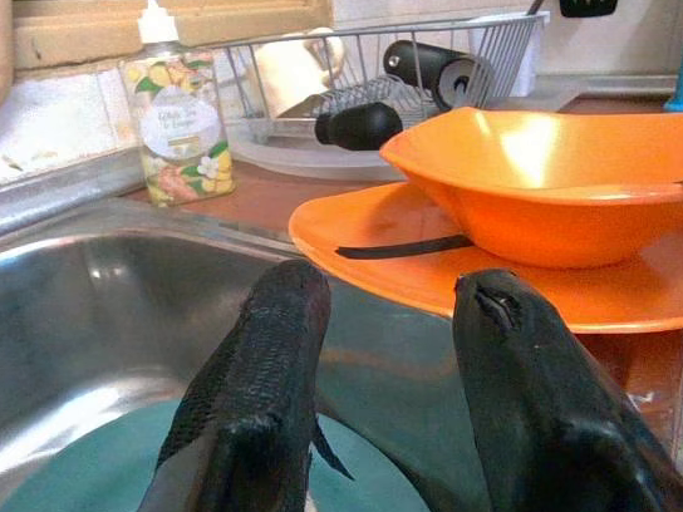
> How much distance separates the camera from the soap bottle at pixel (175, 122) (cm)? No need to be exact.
41 cm
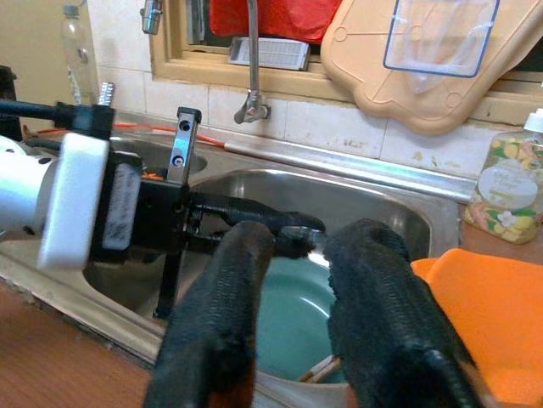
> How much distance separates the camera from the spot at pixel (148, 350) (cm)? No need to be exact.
24 cm
